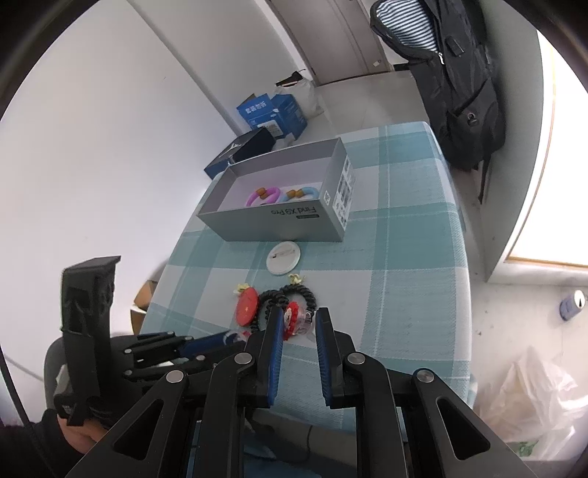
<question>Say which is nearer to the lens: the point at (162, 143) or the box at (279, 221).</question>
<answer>The box at (279, 221) is closer.</answer>
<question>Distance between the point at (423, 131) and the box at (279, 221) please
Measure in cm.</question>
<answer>Close to 24.6 cm.</answer>
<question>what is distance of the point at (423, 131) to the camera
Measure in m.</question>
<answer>I'd estimate 0.255 m.</answer>
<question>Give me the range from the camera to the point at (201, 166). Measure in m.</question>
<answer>It's 1.106 m away.</answer>
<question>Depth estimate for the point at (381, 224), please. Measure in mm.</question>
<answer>About 214 mm.</answer>
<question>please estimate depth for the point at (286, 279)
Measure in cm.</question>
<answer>The point at (286, 279) sits about 23.4 cm away.</answer>
